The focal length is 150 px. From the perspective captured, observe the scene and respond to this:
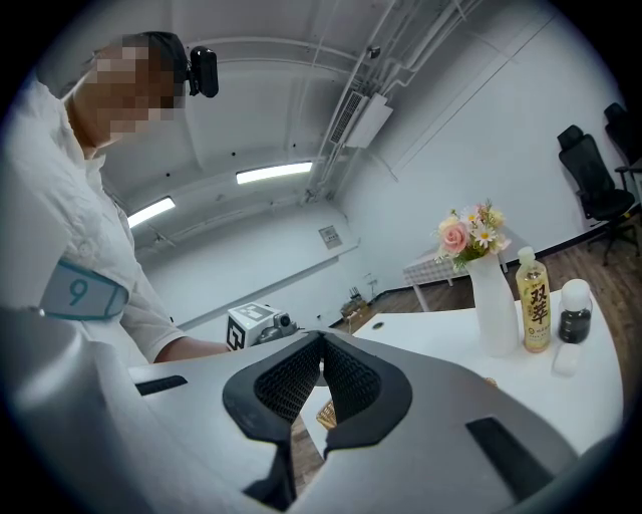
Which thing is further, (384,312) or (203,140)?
(384,312)

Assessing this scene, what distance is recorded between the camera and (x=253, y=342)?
18.1 centimetres

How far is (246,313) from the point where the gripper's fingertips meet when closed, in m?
0.156

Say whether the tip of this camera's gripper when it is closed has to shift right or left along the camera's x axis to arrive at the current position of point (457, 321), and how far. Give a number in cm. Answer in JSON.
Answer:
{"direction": "right", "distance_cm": 44.3}

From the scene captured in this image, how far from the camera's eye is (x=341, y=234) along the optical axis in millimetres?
3705

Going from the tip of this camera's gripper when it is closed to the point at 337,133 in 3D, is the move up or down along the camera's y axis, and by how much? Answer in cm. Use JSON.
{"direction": "up", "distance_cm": 192.6}

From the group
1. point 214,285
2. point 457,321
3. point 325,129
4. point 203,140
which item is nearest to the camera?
point 457,321

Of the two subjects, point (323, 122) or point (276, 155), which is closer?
point (323, 122)

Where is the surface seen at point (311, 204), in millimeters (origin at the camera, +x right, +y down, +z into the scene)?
(-282, -1331, 3657)

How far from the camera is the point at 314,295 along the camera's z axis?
10.339ft

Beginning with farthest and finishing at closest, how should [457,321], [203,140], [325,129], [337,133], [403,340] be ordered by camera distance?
1. [325,129]
2. [337,133]
3. [203,140]
4. [403,340]
5. [457,321]

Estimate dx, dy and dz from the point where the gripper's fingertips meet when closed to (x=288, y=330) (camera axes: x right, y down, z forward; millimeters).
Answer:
(-47, 62, 116)

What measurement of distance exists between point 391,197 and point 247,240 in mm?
2951

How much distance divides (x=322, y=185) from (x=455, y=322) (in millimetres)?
3454

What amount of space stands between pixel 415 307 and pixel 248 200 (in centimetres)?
359.7

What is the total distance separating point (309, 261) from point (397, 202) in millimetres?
2110

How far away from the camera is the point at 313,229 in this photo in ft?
11.476

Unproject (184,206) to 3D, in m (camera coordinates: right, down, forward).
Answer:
(-2.430, -0.902, 2.040)

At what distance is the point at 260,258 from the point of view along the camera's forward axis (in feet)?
9.689

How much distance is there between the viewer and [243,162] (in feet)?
6.738

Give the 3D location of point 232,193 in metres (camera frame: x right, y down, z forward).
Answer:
(-1.685, -1.201, 2.464)

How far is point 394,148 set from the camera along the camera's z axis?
6.804 ft

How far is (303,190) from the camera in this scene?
3.138m

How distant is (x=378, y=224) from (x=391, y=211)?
434 millimetres

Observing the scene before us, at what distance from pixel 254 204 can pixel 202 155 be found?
4.361 ft

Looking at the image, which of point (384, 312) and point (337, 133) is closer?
point (337, 133)

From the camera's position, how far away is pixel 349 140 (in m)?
2.020
